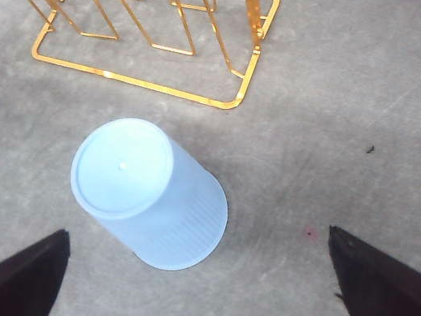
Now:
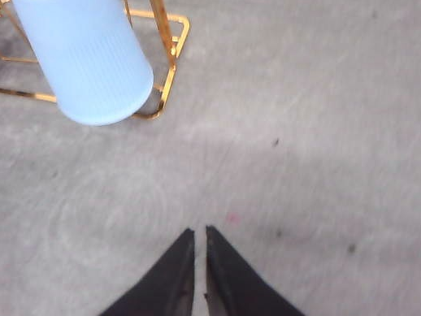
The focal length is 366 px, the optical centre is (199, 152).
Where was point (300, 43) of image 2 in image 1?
[413, 28]
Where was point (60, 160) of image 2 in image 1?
hidden
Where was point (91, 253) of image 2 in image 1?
hidden
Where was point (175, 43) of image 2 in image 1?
[262, 21]
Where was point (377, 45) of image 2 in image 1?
out of view
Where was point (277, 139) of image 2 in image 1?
[372, 146]
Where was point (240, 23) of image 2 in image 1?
[340, 0]
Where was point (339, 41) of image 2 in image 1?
out of view
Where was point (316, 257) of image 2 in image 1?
hidden
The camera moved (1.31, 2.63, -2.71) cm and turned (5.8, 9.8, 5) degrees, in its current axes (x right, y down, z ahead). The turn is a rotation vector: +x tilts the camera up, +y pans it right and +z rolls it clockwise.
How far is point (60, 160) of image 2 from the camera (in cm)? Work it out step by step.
In image 1: hidden, so can't triangulate
Estimated depth ≈ 32.8 cm
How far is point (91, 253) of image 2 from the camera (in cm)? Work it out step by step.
In image 1: hidden, so can't triangulate
Estimated depth ≈ 28.8 cm
